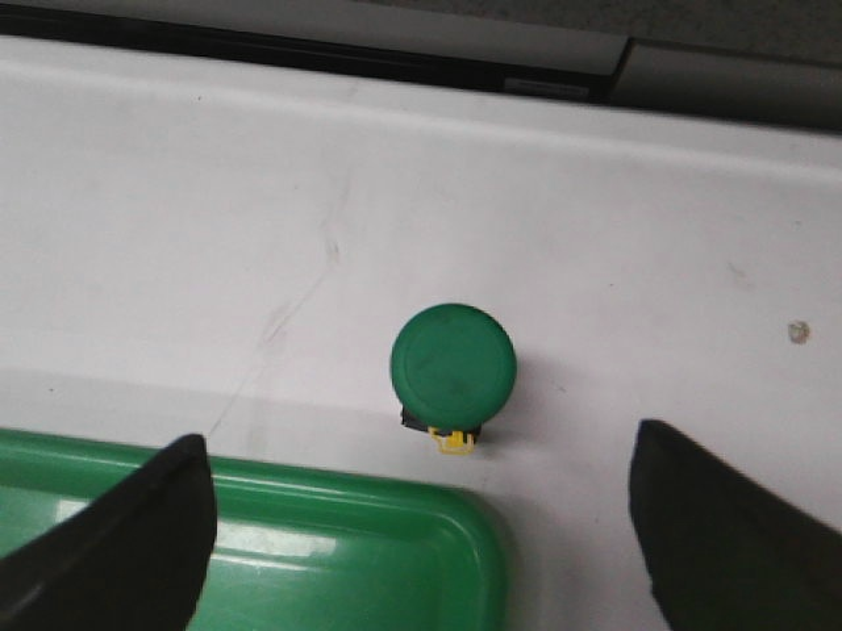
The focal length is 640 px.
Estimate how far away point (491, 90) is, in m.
0.296
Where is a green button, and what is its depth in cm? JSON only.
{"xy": [454, 372], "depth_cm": 18.4}
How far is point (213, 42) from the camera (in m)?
0.303
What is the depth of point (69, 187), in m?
0.286
